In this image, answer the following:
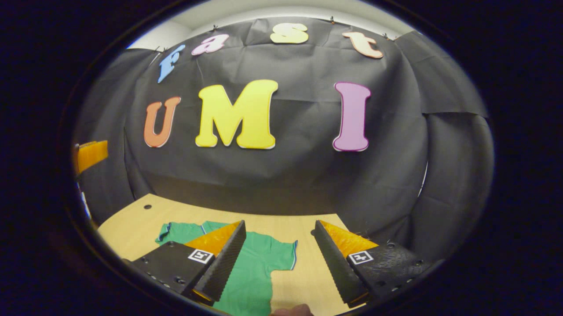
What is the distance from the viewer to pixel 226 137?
1.667ft

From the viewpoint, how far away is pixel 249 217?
0.578 metres

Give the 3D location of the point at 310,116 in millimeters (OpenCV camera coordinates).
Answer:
(103, -187, 485)

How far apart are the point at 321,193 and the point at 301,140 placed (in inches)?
10.84

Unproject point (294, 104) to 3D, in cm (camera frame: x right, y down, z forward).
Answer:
(4.6, -24.5, 48.5)

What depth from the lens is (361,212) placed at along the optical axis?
548 mm

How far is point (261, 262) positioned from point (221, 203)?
36.5 centimetres

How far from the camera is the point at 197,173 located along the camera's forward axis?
527 millimetres

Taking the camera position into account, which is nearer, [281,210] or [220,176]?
[220,176]

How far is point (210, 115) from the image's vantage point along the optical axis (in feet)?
1.617

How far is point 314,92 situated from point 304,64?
18.1 cm

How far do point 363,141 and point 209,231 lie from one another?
0.714m

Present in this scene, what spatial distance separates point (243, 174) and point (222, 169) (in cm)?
9.1

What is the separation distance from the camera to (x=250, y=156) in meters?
0.520

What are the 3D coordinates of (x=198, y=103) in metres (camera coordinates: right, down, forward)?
(-0.369, -0.291, 0.485)

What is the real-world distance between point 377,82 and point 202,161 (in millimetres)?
880

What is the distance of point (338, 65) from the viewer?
1.494 feet

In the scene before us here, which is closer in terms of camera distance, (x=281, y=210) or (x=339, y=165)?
(x=339, y=165)

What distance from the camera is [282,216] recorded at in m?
0.614

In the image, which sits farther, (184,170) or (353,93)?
(184,170)

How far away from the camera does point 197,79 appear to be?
46.8 cm
